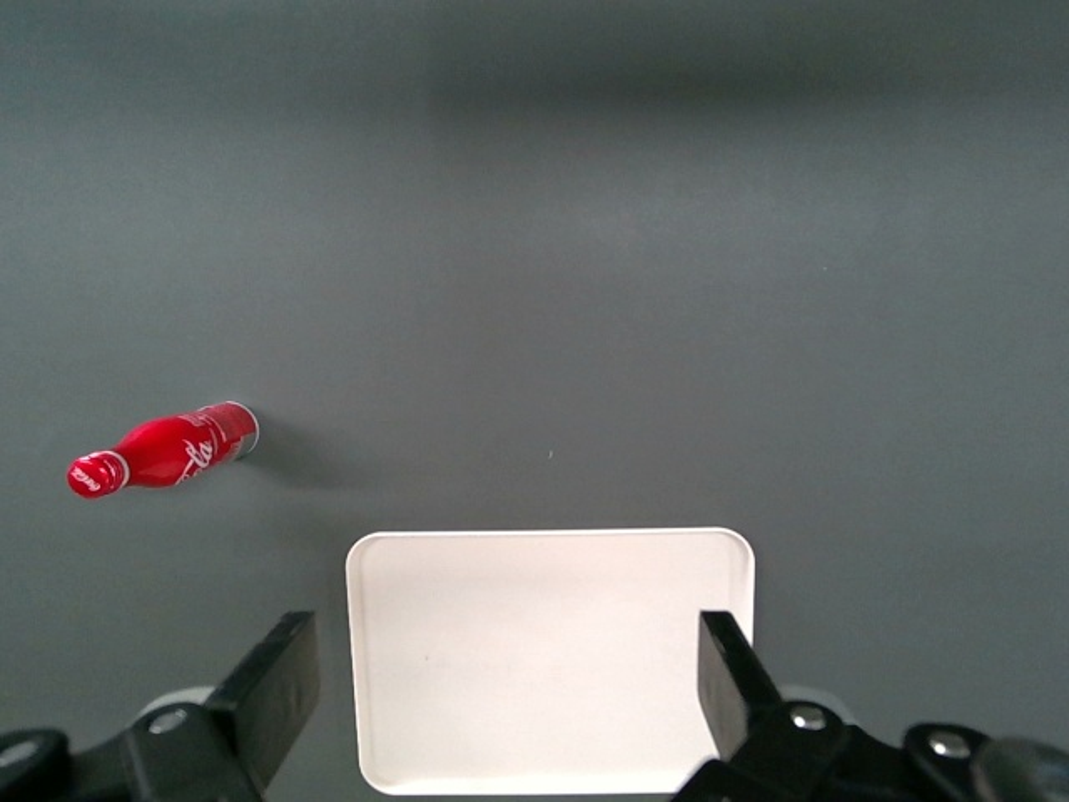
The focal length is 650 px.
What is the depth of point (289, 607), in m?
0.598
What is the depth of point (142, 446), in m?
0.453
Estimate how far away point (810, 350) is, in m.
0.564
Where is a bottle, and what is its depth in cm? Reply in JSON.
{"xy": [164, 451], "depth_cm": 46.1}
